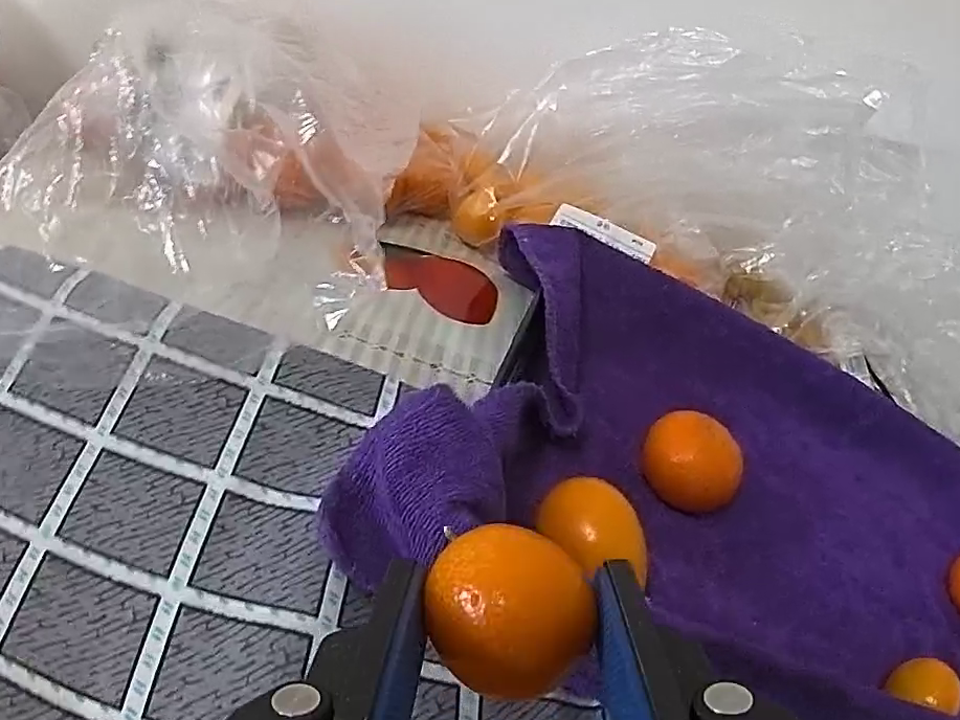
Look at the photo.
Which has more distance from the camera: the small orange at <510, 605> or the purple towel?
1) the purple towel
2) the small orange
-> 1
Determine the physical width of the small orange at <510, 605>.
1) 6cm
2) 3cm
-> 2
